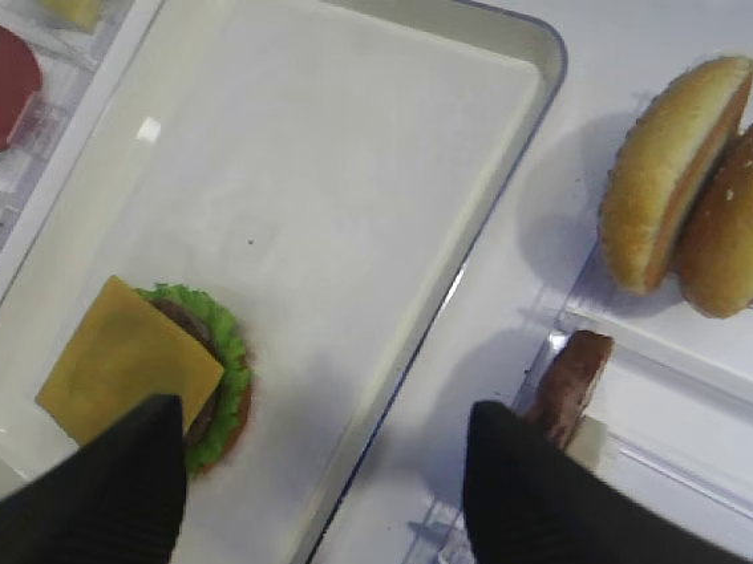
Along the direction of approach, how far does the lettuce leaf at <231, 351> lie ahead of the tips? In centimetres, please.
20.9
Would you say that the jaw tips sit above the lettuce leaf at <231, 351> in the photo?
no
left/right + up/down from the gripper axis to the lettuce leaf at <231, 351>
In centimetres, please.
left: 5.3, down: 8.6
